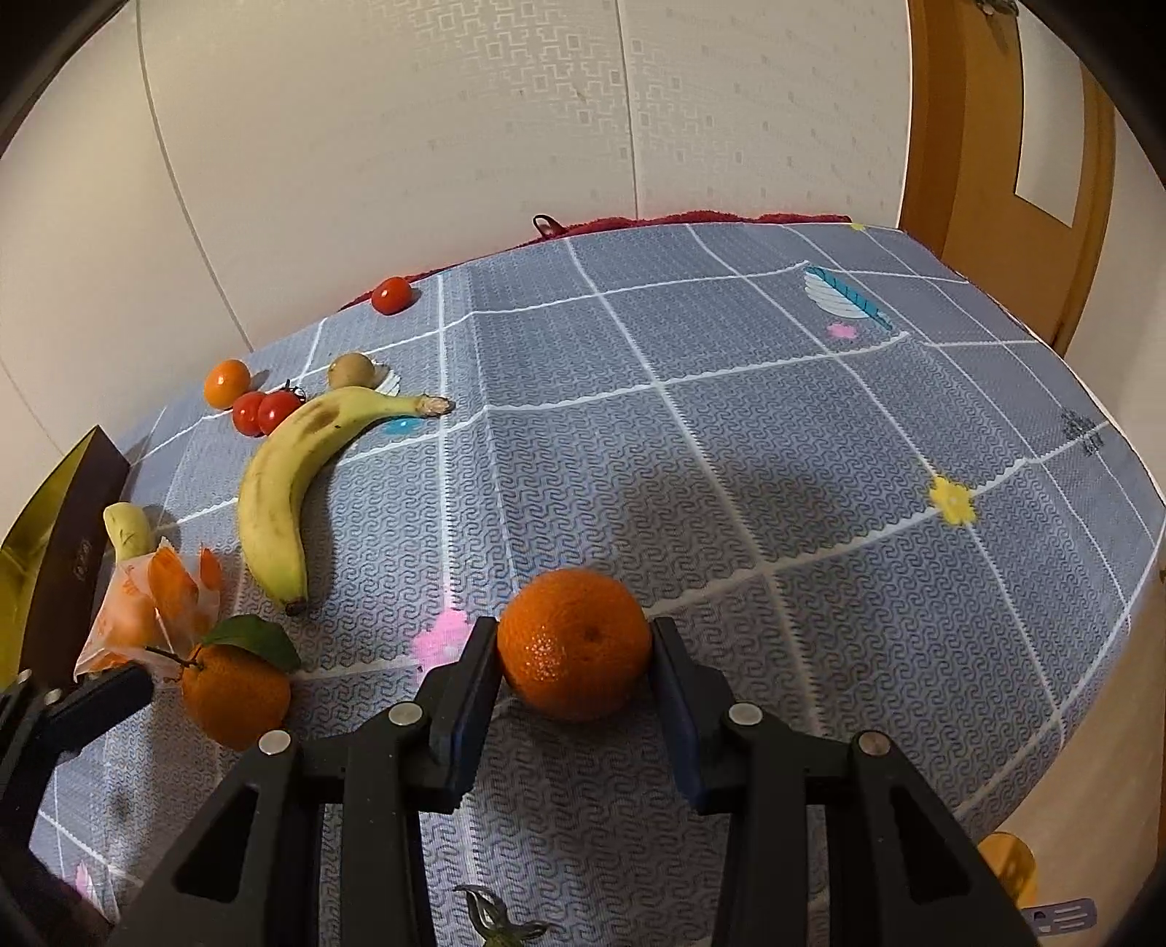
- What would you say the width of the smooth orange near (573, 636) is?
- Approximately 1.5 inches.
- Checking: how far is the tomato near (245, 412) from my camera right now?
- Approximately 8.4 inches.
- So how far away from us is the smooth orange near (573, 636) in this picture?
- Approximately 4.0 inches.
